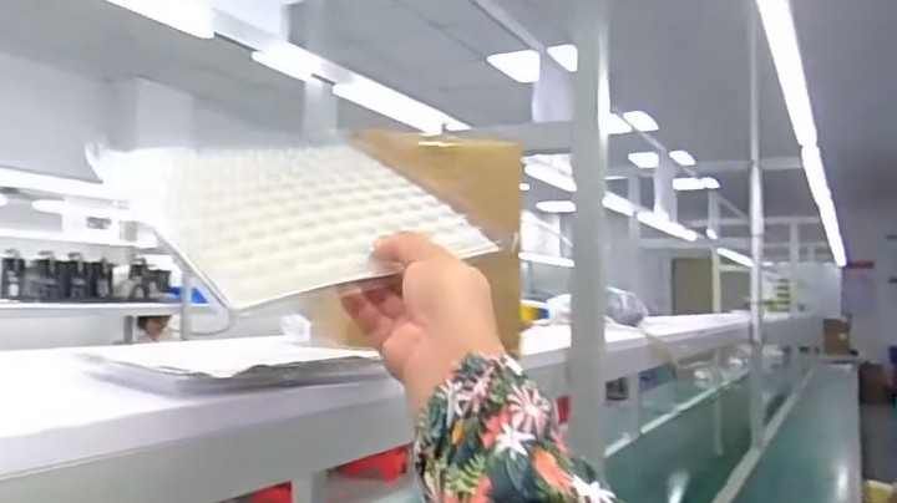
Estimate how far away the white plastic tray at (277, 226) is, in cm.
49.7
